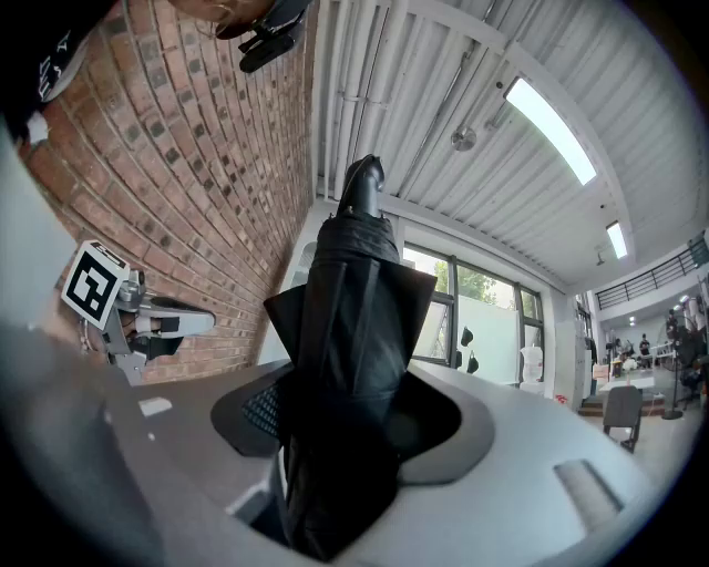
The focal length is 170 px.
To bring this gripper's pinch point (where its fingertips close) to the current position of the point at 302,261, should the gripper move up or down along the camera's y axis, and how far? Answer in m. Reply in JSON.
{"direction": "up", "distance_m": 0.182}

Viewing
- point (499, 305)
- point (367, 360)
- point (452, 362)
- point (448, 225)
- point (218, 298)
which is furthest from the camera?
point (499, 305)

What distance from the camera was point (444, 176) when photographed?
1470 millimetres

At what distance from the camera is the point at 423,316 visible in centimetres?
8.3

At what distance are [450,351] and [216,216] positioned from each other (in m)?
2.377

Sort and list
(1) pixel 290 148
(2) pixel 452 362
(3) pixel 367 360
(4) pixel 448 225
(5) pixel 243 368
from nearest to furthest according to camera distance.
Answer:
(3) pixel 367 360, (1) pixel 290 148, (5) pixel 243 368, (2) pixel 452 362, (4) pixel 448 225

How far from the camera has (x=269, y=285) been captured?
3.944 feet

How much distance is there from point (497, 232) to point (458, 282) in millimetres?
959

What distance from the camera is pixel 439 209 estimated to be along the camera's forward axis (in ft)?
6.266

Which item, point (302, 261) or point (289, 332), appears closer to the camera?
point (289, 332)

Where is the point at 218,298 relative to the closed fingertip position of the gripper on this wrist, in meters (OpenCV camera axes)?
(-0.592, 0.034, 0.524)

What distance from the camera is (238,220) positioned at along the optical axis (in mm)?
641

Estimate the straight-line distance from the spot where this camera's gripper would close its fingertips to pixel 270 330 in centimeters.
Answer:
111.3

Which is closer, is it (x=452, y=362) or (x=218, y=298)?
(x=218, y=298)

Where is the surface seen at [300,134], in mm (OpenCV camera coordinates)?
(-346, -963, 883)

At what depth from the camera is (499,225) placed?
1.791m

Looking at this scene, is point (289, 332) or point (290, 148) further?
point (290, 148)

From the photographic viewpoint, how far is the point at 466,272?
7.445 ft

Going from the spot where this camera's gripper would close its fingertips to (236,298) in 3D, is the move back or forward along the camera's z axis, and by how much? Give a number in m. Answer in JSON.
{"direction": "forward", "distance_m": 0.672}

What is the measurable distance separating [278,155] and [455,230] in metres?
2.085

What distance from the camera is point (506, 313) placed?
215.1cm

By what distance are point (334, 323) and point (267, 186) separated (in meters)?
0.979

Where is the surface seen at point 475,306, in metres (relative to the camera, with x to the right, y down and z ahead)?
(1.776, 0.394, 2.088)

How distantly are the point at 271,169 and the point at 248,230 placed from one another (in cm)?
35.6

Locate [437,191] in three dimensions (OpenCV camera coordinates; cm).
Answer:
(96.3, -100.8, 167.0)

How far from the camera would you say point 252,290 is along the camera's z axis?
3.066ft

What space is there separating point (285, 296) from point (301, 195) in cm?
151.7
